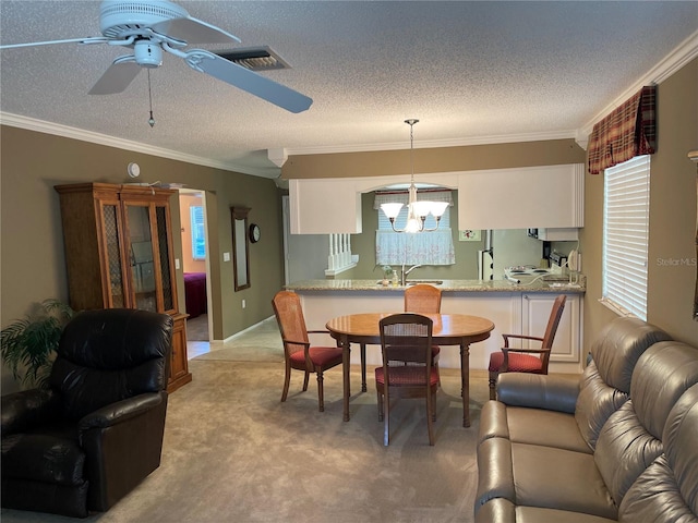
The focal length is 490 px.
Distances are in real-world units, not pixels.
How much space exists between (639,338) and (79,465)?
2949 mm

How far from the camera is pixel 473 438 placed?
11.3 ft

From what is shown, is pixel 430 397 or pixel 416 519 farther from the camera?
pixel 430 397

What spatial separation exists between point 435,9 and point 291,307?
291cm

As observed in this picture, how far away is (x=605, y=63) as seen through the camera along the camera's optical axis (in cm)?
263

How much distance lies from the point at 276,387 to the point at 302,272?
11.9ft

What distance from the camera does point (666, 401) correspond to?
74.5 inches

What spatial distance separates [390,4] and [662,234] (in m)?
2.00

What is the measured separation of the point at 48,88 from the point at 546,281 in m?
4.55

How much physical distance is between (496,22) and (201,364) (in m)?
4.60

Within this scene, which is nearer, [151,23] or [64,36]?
[151,23]

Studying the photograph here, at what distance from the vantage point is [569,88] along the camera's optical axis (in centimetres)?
313

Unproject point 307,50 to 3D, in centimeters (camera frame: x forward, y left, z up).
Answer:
(231, 20, 100)

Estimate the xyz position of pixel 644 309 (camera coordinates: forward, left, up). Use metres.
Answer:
(3.07, -1.87, -0.31)

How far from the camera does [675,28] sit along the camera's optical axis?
2.17m

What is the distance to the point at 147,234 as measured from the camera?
4.42 m

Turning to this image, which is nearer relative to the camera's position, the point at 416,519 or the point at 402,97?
the point at 416,519

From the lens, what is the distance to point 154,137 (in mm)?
4457

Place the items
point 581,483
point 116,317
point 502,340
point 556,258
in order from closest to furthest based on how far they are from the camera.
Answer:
point 581,483
point 116,317
point 502,340
point 556,258

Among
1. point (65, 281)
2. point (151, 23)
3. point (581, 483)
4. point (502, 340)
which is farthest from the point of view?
point (502, 340)

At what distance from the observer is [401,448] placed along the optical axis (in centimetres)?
332

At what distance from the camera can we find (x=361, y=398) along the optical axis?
170 inches

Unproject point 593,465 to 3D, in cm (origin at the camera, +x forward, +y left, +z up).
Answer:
(226, -114, -95)
